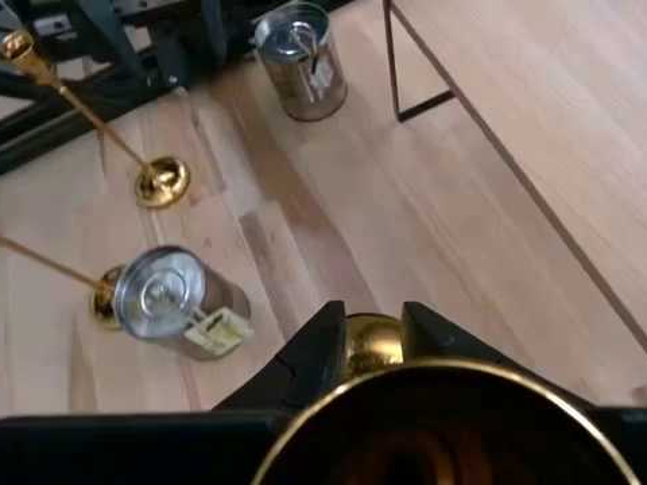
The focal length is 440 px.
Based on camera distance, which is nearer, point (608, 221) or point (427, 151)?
point (608, 221)

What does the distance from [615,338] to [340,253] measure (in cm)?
23.6

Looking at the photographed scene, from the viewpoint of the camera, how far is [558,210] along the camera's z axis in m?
0.230

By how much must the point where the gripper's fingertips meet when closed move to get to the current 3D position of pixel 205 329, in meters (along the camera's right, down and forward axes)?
(-0.101, 0.046, 0.217)

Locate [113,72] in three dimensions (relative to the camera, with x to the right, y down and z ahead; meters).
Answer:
(-0.269, -0.219, 0.566)

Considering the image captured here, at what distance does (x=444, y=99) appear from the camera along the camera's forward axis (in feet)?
1.500

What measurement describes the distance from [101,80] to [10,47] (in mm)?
248

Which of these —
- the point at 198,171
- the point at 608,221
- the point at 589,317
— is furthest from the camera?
the point at 198,171

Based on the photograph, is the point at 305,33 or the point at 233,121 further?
the point at 233,121

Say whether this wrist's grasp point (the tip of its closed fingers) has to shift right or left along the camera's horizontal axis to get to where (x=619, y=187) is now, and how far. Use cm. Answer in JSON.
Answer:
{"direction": "right", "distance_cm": 14.4}

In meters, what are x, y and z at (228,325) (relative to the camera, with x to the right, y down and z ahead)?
(-0.072, 0.063, 0.335)

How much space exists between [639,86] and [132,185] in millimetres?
483

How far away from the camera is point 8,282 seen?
0.492 m

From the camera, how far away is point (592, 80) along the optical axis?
25.8cm

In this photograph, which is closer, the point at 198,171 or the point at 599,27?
the point at 599,27

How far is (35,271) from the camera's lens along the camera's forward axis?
0.490m

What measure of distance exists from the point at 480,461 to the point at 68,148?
0.626 metres

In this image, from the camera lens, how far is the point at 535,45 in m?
0.278

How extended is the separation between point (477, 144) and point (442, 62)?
15.7cm

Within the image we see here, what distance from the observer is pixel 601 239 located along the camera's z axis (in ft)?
0.716

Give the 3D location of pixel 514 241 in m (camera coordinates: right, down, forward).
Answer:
(0.169, -0.001, 0.379)

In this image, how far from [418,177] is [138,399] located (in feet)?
1.097

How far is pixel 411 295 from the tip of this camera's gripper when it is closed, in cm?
28.0

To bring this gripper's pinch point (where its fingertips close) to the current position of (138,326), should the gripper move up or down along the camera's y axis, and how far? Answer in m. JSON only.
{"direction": "down", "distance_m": 0.044}

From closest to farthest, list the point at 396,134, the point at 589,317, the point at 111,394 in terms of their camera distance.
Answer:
the point at 589,317, the point at 111,394, the point at 396,134

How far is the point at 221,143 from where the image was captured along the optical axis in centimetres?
50.5

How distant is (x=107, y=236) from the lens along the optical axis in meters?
0.487
